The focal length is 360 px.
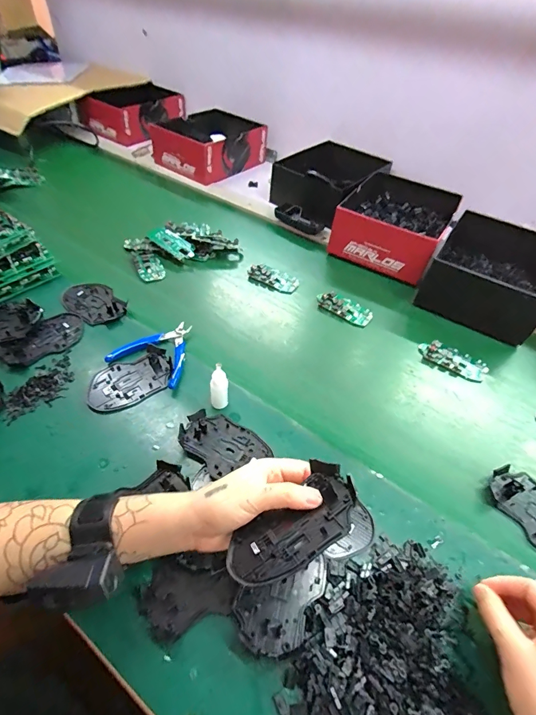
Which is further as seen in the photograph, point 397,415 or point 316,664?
point 397,415

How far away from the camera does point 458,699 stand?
29.1cm

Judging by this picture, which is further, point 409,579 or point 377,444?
point 377,444

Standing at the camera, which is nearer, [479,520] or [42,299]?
[479,520]

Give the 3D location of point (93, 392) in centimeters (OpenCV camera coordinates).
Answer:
(-23.0, 4.7, 47.0)

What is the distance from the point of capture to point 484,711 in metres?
0.29

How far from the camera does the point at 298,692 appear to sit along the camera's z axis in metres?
0.29

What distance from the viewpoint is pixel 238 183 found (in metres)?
0.92

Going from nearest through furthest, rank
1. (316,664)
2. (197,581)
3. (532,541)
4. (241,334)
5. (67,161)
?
(316,664)
(197,581)
(532,541)
(241,334)
(67,161)

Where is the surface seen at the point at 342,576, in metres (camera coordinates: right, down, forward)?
(0.072, 0.214, 0.347)

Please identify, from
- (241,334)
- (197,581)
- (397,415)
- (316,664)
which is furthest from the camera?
(241,334)

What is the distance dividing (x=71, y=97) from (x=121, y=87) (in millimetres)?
170

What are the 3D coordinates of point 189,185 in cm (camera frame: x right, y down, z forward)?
(-19.5, -42.2, 90.9)

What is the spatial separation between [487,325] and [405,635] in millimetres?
475

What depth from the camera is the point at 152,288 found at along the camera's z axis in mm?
636

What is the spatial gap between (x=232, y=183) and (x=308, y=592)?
88.2 centimetres

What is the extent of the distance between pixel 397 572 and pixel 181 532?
213mm

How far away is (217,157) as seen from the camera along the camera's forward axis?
886mm

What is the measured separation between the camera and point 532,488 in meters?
0.43

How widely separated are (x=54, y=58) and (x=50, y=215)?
0.87 meters

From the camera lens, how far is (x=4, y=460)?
1.349 feet

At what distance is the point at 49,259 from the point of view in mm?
609

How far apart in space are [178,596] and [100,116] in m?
1.23
